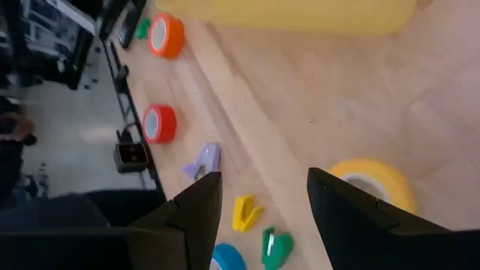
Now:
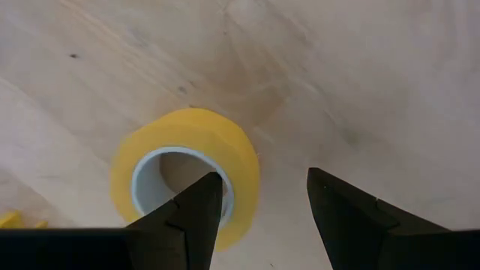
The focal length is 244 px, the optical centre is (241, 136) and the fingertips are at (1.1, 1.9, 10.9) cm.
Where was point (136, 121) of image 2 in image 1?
[335, 160]
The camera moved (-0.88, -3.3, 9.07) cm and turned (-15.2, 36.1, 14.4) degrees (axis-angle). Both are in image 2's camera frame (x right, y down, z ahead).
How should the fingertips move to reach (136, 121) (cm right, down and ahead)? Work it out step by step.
Match in image 1: (335, 160)
Lens distortion: small
Corrected for the turn = (335, 160) rotated by (15.2, -36.1, -14.4) degrees = (171, 89)
Shift in x = 171 - 136 = 35 px
Pixels from centre = 171 - 241 = -70 px
Depth = (focal length * move right - pixels from centre * move ahead) / shift = (244 * (-0.88) - (-70) * 9.07) / 35 = (-214.72 - (-634.9)) / 35 = 420.18 / 35 = 12.0 cm
Right of the camera = (x - centre x) * depth / focal length = (136 - 241) * 12.0 / 244 = -5.2 cm
Down from the camera = (y - centre y) * depth / focal length = (121 - 136) * 12.0 / 244 = -0.7 cm
Offset = (right, down, depth) - fingertips = (-5.2, -0.7, 12.0) - (1.1, 1.9, 10.9) = (-6.3, -2.6, 1.1) cm
Between the fingers? no
